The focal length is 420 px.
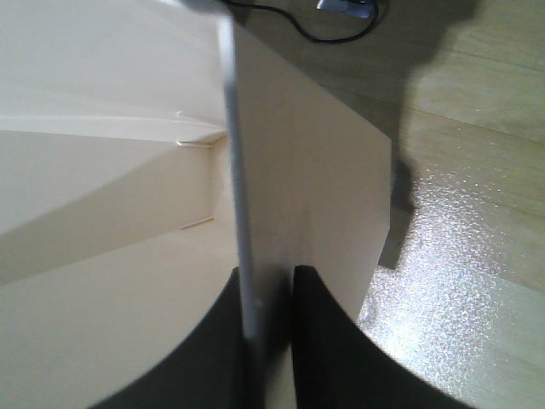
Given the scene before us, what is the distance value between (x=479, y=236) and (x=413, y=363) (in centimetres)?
25.5

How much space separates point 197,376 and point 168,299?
0.999 ft

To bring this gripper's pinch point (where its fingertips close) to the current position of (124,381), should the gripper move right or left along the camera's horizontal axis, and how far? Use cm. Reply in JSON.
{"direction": "left", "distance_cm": 8.8}

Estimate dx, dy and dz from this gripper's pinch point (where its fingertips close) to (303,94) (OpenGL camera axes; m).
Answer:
(0.009, 0.060, -0.010)

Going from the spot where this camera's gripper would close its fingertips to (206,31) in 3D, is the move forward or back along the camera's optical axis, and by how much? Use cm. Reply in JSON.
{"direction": "forward", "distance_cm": 2.6}

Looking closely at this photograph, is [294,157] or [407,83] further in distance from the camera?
[407,83]

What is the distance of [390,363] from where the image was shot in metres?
0.073

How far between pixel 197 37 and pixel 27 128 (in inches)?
10.70

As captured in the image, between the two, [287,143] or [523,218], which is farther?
[523,218]

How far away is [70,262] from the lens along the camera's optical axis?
393 millimetres

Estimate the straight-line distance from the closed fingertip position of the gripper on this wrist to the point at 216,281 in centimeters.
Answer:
27.9

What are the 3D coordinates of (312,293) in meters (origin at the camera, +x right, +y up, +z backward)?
(0.009, -0.024, -0.098)

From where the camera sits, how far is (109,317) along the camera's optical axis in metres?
0.322

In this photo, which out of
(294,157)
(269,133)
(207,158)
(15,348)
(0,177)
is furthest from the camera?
(207,158)

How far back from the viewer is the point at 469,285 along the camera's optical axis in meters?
0.740

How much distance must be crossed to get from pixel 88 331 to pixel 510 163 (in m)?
0.712

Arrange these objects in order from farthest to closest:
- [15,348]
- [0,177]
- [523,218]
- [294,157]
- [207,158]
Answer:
[523,218]
[207,158]
[0,177]
[15,348]
[294,157]

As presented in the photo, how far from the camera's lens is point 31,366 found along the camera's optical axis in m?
0.254

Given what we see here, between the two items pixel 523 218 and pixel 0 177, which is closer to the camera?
pixel 0 177

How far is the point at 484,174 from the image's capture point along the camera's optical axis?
749mm

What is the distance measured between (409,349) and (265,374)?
75.9 centimetres

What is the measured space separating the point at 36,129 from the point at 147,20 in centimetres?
28.3

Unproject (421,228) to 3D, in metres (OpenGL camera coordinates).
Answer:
(0.270, -0.069, -0.771)

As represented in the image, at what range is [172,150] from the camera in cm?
48.6

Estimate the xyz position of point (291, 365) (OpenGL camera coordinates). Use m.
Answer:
(0.005, -0.049, -0.119)

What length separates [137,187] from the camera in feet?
1.474

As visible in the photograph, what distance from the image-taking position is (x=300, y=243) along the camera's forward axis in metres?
0.129
